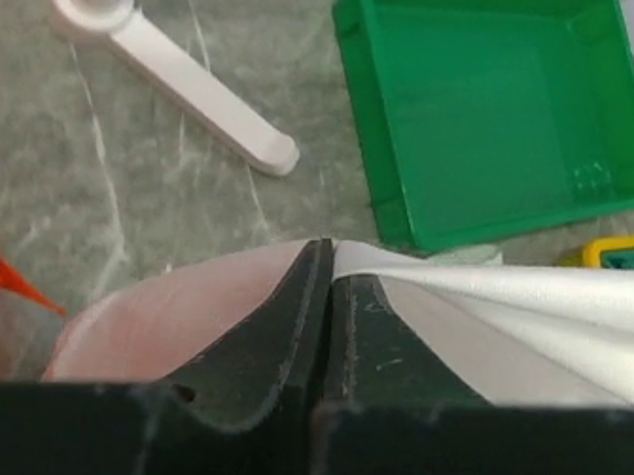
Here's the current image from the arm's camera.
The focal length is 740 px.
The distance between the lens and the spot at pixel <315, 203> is 60 centimetres.
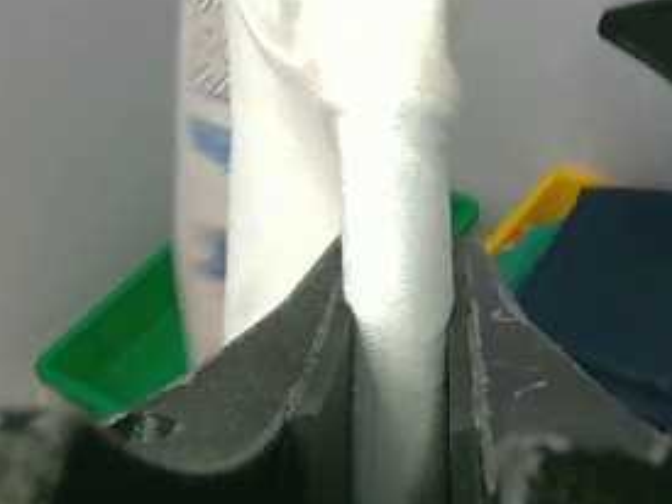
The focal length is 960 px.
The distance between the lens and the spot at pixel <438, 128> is 11 centimetres.
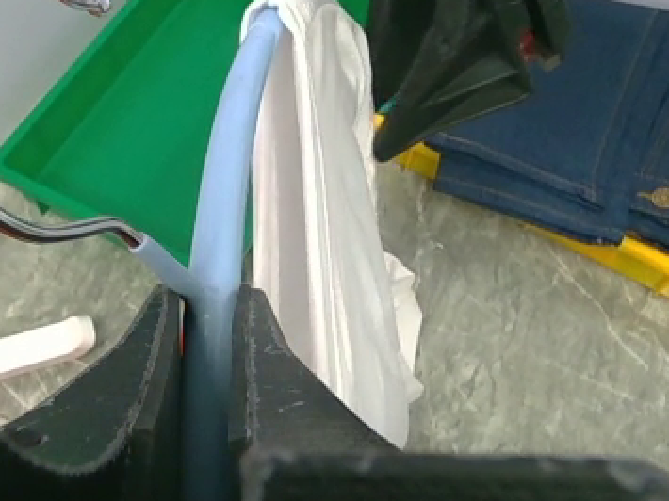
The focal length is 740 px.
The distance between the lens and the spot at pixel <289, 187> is 21 centimetres.
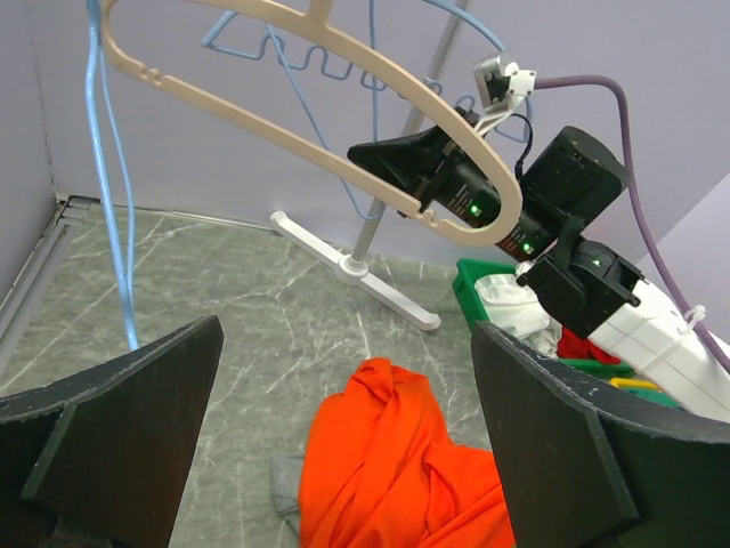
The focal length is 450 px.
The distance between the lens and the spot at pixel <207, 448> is 53 centimetres.
